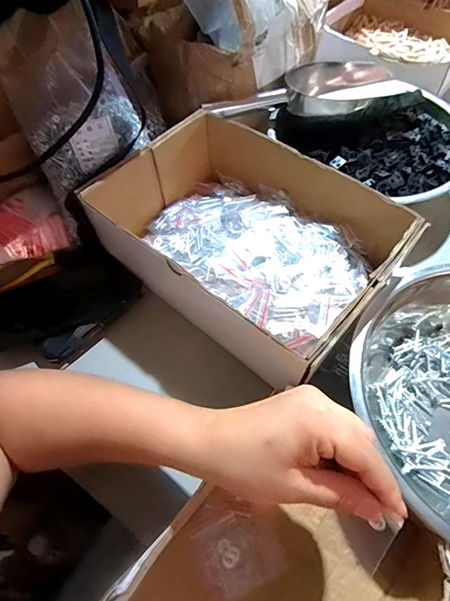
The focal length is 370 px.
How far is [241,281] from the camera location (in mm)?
367

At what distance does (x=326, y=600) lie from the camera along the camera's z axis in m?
0.282

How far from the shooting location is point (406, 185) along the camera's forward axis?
416 millimetres

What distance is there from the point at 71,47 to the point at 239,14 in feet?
0.580

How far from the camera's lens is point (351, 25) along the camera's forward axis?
2.278 feet

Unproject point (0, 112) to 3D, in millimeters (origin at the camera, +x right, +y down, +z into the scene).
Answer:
(-239, -200, 394)

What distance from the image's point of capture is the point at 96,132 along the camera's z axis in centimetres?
38.1

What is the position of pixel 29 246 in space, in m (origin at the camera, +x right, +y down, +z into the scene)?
(-0.230, -0.064, 0.435)

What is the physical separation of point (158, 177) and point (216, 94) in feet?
0.444

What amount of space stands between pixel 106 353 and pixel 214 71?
0.350 metres

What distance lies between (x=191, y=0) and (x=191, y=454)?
492mm

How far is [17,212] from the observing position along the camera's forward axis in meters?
0.413

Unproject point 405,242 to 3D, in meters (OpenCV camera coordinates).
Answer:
(0.164, -0.052, 0.336)

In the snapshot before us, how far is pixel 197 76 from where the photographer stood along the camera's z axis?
1.487 ft

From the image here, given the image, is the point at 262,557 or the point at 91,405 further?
the point at 262,557

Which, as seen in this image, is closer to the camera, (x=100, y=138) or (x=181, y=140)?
(x=100, y=138)

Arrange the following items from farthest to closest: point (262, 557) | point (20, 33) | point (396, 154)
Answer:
1. point (396, 154)
2. point (20, 33)
3. point (262, 557)

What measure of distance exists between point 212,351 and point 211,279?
75mm

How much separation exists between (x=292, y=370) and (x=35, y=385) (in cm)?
19.6

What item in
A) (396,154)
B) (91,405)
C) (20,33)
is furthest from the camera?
(396,154)

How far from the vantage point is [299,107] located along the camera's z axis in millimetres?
463

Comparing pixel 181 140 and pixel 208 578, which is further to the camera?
pixel 181 140

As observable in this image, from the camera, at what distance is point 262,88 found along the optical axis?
0.466m
